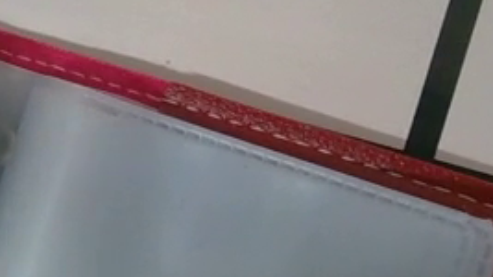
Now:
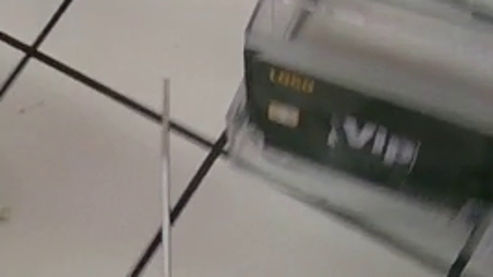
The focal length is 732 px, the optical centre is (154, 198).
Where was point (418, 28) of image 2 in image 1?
out of view
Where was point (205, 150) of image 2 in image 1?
out of view
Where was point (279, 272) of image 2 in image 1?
out of view
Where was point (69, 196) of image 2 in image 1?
out of view
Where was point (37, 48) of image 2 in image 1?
out of view
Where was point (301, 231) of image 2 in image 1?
out of view
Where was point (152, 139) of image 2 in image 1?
out of view
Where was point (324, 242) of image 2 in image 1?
out of view
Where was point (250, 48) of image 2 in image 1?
out of view
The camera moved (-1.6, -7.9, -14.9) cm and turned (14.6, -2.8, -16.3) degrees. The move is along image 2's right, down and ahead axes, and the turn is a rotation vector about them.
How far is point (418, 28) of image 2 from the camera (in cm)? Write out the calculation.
Match in image 1: out of view, so can't triangulate
Estimated depth ~ 28.8 cm
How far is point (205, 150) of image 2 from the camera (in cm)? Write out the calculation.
Match in image 1: out of view, so can't triangulate
Estimated depth ~ 29.2 cm
